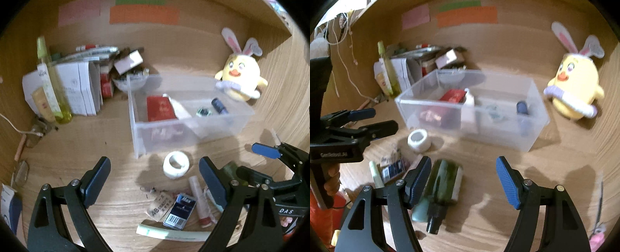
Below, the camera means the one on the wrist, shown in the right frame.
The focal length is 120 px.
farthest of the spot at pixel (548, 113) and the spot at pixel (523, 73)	The spot at pixel (523, 73)
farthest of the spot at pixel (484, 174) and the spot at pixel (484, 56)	The spot at pixel (484, 56)
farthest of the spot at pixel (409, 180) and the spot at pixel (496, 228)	The spot at pixel (496, 228)
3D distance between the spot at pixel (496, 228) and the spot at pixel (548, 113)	11 inches
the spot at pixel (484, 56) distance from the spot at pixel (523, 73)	5 inches
